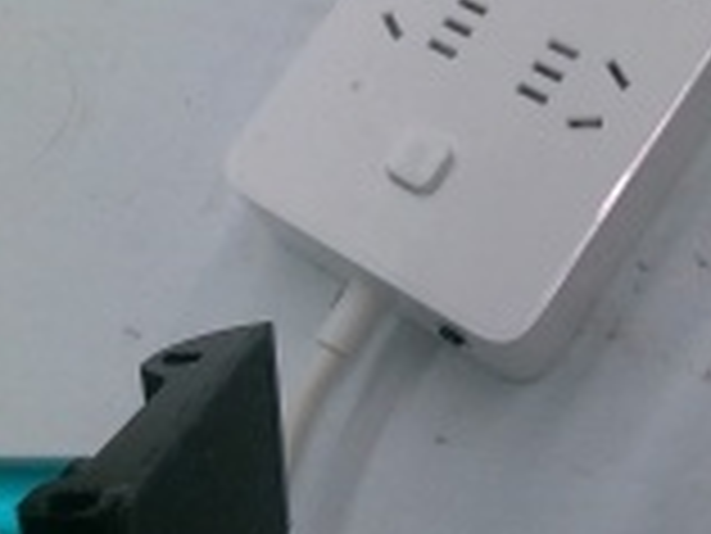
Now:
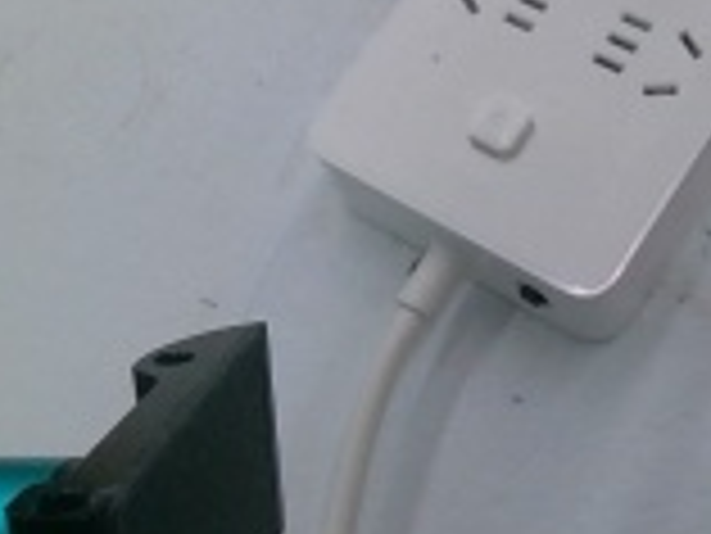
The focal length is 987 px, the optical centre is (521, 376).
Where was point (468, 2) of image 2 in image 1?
[391, 26]
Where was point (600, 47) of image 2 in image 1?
[525, 76]
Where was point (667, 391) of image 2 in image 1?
[594, 433]
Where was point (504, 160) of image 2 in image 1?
[422, 195]
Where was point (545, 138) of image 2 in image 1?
[465, 171]
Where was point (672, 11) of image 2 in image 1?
[601, 38]
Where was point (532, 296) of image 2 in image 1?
[452, 337]
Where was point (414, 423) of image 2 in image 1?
[335, 462]
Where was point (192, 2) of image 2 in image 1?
[123, 16]
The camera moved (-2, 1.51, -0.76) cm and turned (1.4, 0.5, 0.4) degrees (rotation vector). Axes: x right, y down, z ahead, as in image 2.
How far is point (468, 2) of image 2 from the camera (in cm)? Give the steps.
Match in image 1: (391, 26)
Lens distortion: small
With the camera's turn undone = (391, 26) rotated by (-1.4, -0.5, -0.4) degrees = (381, 53)
Disparity in x = 381 - 468 = -87 px
Pixels from centre = 381 - 521 = -140 px
Depth = (focal length * move right - pixels from centre * move ahead) / disparity = (987 * (-2) - (-140) * (-0.76)) / (-87) = (-1974 - 106.4) / (-87) = -2080.4 / (-87) = 23.9 cm
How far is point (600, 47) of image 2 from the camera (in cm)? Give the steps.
Match in image 1: (525, 76)
Lens distortion: small
With the camera's turn undone = (525, 76) rotated by (-1.4, -0.5, -0.4) degrees = (514, 102)
Disparity in x = 514 - 600 = -86 px
Pixels from centre = 514 - 521 = -7 px
Depth = (focal length * move right - pixels from centre * move ahead) / disparity = (987 * (-2) - (-7) * (-0.76)) / (-86) = (-1974 - 5.32) / (-86) = -1979.32 / (-86) = 23.0 cm
